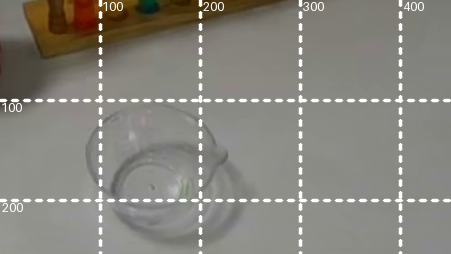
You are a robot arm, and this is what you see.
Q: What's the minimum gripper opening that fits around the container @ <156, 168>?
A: 9.1 centimeters.
